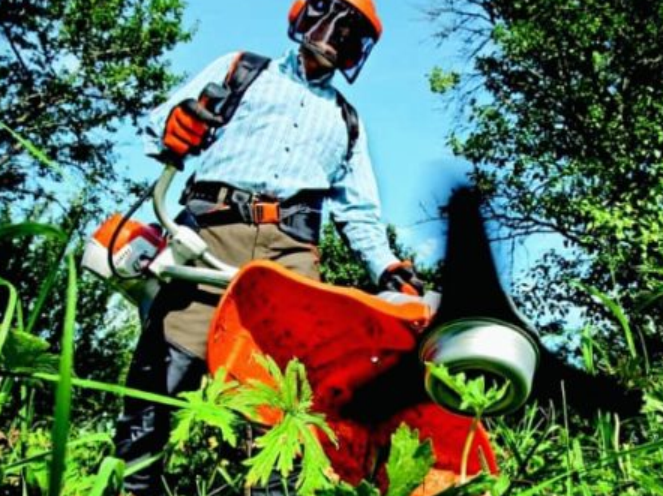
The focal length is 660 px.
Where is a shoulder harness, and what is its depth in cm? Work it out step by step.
Position in the image: (254, 71)
Endpoints: (225, 78), (357, 128)
Apparent span = √((357 − 225)² + (128 − 78)²) = 141 px
Actual span ≈ 45.0 cm
Depth = focal length × actual span ÷ apparent span = 660 × 45.0 ÷ 141 = 210.6 cm
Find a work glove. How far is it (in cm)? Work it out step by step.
Position in the image: (186, 131)
Endpoints: (165, 161), (204, 105)
Apparent span = √((204 − 165)² + (161 − 105)²) = 68 px
Actual span ≈ 17.3 cm
Depth = focal length × actual span ÷ apparent span = 660 × 17.3 ÷ 68 = 167.9 cm
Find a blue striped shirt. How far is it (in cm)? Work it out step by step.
Position in the image: (288, 147)
Endpoints: (192, 78), (396, 258)
Apparent span = √((396 − 192)² + (258 − 78)²) = 272 px
Actual span ≈ 87.8 cm
Depth = focal length × actual span ÷ apparent span = 660 × 87.8 ÷ 272 = 213.0 cm
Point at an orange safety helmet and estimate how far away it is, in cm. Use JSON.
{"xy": [335, 24], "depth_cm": 213.9}
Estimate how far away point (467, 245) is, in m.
1.16
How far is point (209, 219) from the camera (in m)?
1.96
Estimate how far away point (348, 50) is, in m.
2.22
